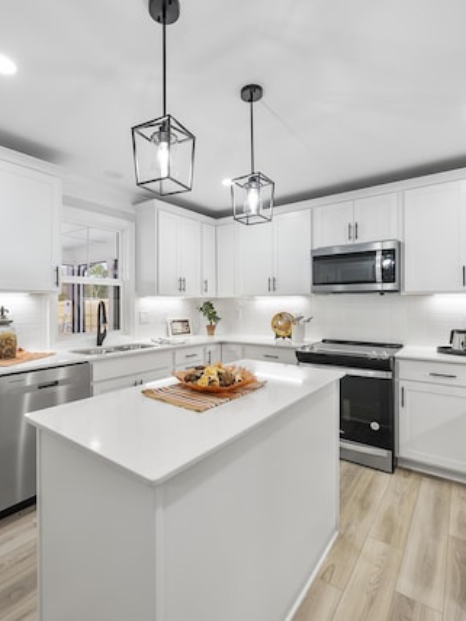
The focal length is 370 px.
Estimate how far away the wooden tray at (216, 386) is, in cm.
171.8
